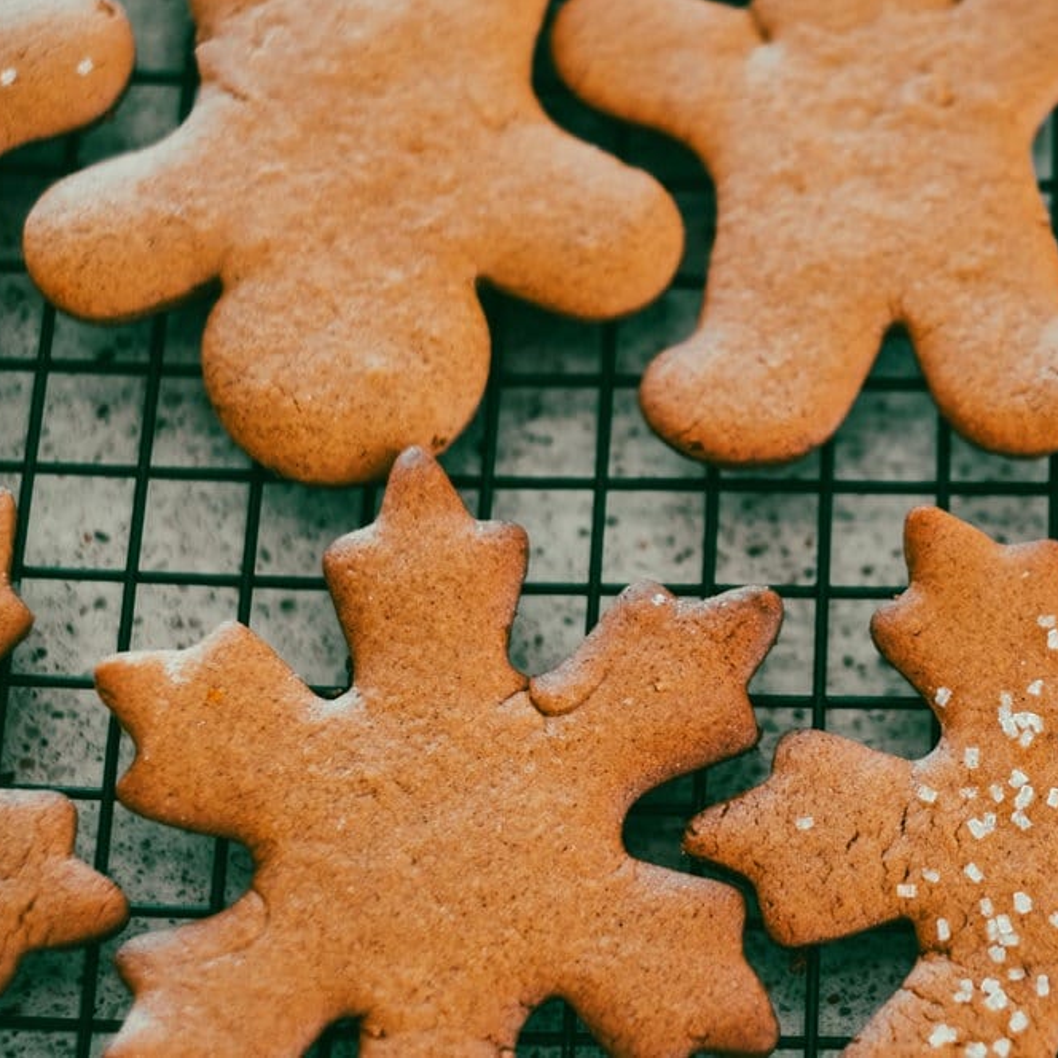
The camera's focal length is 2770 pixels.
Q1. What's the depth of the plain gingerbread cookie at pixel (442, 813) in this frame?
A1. The plain gingerbread cookie at pixel (442, 813) sits about 31.3 cm away.

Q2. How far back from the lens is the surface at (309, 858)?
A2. I'd say 31.1 cm.

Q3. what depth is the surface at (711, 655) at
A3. Looks like 31.8 cm.

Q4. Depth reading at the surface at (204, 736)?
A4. Depth: 31.3 cm.

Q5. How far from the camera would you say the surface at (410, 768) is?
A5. It's 31.4 cm away.

